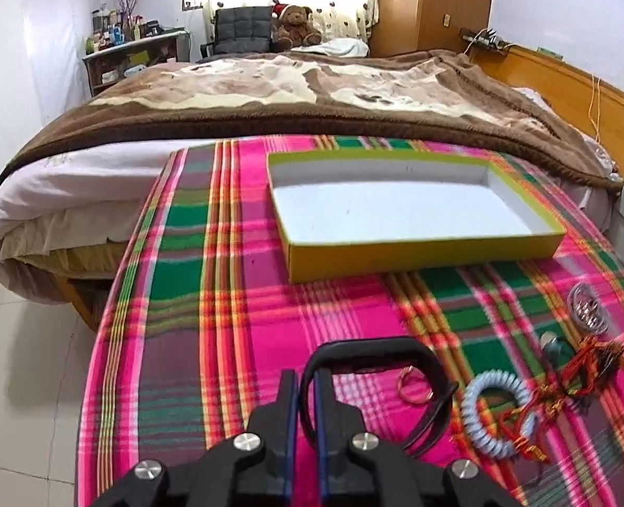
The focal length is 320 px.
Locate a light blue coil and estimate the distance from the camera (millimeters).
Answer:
(492,420), 147 millimeters

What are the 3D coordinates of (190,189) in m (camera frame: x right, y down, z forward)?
(-0.122, -0.067, 0.307)

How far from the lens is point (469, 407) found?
147mm

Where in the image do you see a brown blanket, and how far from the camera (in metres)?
(288, 93), 0.817 metres

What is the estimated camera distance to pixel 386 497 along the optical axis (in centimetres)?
5.5

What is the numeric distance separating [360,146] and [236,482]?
41.2 centimetres

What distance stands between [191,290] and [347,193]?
17.8 centimetres

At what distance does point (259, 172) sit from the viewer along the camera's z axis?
33.9 centimetres

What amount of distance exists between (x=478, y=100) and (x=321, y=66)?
0.773 metres

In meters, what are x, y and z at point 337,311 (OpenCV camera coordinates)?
(0.016, 0.037, 0.202)

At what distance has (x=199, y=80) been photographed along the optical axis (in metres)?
0.963

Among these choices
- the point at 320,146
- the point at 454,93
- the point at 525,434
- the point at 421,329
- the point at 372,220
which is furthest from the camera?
the point at 454,93

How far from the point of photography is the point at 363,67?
4.697 ft

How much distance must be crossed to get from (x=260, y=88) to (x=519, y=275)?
0.884 metres

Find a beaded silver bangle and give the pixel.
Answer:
[589, 307]

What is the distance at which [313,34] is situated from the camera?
205.5 cm

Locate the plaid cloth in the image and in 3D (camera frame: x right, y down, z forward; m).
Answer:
(215, 313), at (-0.061, 0.037, 0.193)

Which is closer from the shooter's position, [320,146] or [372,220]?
[372,220]

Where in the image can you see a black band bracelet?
(377, 352)

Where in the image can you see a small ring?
(413, 386)

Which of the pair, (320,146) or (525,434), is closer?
(525,434)

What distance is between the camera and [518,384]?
15.5cm

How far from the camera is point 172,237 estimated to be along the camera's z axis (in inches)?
9.71
